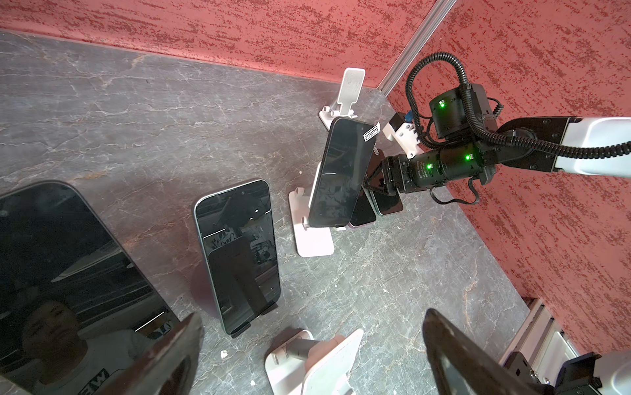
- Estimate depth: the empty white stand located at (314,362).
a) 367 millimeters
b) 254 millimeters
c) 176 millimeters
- c
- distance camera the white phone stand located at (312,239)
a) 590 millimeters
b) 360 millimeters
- b
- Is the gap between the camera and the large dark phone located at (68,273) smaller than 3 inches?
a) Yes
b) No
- b
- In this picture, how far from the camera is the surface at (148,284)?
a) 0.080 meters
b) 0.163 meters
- b
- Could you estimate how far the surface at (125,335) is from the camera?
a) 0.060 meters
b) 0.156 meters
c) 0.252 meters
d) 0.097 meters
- b
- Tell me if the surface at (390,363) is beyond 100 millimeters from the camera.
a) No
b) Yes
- b
